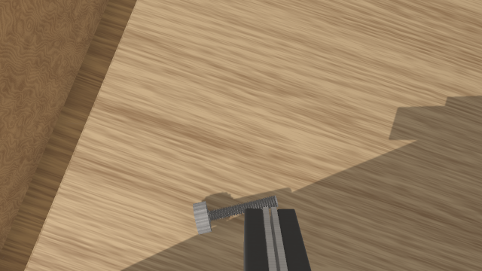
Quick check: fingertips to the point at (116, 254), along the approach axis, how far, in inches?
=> 3.6
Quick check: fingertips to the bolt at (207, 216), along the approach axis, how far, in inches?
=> 3.5
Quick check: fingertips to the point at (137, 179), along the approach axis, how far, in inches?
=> 4.5
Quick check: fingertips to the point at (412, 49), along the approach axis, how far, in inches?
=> 6.4
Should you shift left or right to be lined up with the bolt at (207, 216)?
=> left
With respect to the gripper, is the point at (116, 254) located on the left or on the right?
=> left
